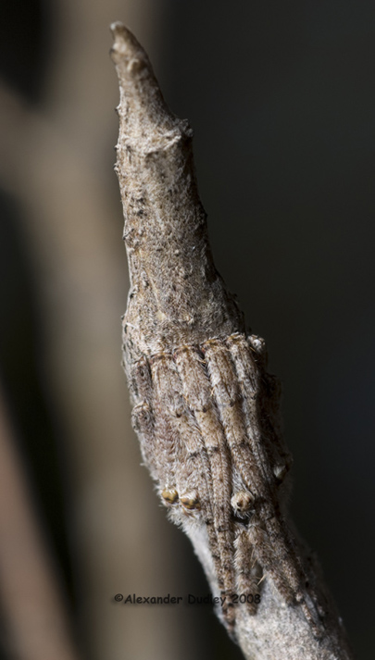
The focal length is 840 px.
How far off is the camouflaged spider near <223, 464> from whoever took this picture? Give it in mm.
Looks like 61 mm.
